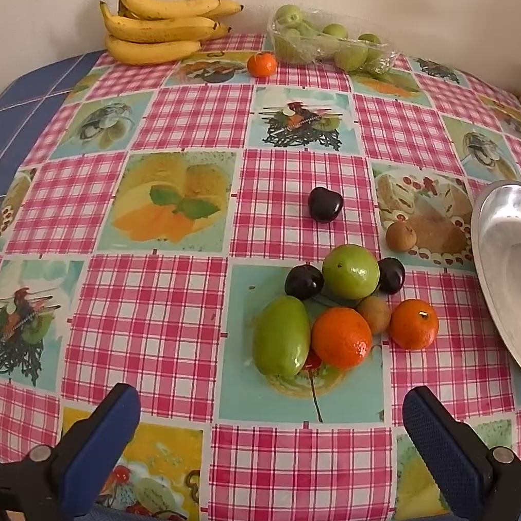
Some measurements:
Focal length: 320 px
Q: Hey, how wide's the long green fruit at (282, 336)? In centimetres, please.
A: About 3.5 centimetres.
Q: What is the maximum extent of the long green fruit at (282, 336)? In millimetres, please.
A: About 53 millimetres.
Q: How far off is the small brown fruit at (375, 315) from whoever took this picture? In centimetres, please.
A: About 20.6 centimetres.
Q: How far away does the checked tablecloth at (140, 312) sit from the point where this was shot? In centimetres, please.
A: About 22.4 centimetres.
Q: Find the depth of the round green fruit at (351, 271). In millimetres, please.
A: About 196 millimetres.
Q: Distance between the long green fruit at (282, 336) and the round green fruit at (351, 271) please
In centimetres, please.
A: About 6.0 centimetres.
